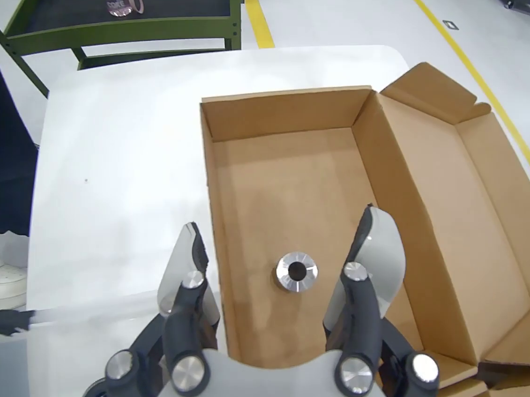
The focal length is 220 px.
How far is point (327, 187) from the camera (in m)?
0.29
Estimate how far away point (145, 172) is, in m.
0.28
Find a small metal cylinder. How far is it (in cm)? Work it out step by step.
Position in the image: (295, 269)
Edges: (277, 262), (314, 281)
Apparent span = sqrt((314 - 277)^2 + (281 - 262)^2) = 42 px
Physical span: about 3.8 cm
Depth = focal length * physical span / apparent span = 220 * 3.8 / 42 = 19.9 cm
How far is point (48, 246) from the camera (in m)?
0.24
